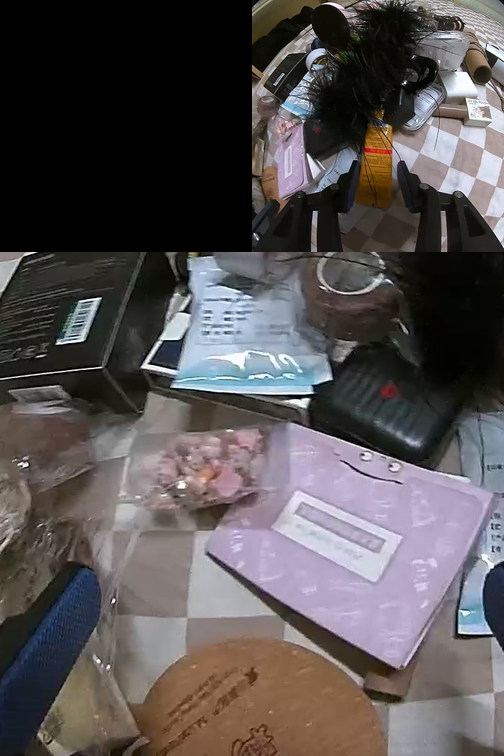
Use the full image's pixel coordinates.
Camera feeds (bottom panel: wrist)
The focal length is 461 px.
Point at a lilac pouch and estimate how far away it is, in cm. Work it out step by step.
Pixel: (353, 534)
Opposite edges: (302, 613), (390, 458)
Span in the image = sqrt((390 - 302)^2 + (613 - 458)^2) = 178 px
True span ≈ 6.5 cm
Distance = focal length * true span / span in the image = 461 * 6.5 / 178 = 16.8 cm
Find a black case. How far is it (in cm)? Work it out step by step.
Pixel: (389, 400)
Opposite edges: (333, 379), (454, 426)
Span in the image = sqrt((454 - 333)^2 + (426 - 379)^2) = 130 px
True span ≈ 5.4 cm
Distance = focal length * true span / span in the image = 461 * 5.4 / 130 = 19.1 cm
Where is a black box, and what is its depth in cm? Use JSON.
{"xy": [68, 317], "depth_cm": 20.5}
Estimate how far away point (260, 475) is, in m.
0.18
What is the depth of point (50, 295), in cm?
21.7
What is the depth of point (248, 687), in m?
0.15
